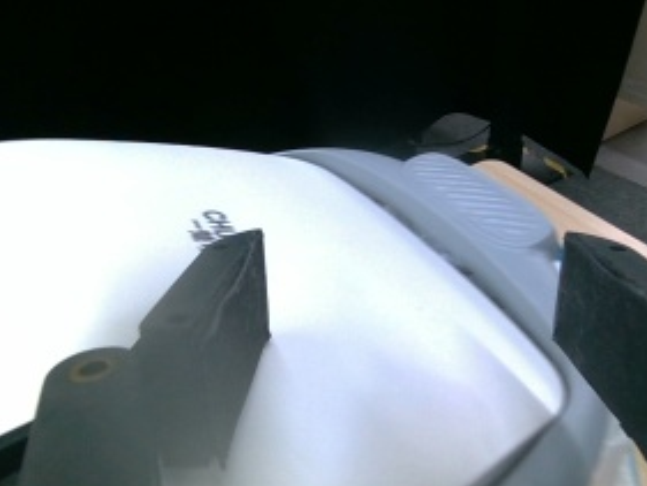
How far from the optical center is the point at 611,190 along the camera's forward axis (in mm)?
1620

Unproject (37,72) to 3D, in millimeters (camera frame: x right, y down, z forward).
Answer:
(-536, -323, 984)

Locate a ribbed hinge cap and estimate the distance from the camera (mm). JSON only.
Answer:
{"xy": [473, 194], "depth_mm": 176}

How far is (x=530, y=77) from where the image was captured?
144.7 cm

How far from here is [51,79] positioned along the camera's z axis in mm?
1002

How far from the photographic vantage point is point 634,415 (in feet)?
0.245

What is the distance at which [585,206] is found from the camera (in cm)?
157.7

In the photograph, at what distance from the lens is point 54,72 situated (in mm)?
998

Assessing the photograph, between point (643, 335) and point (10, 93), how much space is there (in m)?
1.148

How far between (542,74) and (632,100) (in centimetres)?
41.0

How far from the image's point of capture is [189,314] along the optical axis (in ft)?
0.250

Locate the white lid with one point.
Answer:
(54, 259)

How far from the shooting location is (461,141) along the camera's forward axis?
1824 mm

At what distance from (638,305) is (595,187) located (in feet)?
5.949

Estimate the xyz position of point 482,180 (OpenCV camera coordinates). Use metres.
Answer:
(0.060, -0.023, 0.182)

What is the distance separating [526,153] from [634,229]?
52.8cm
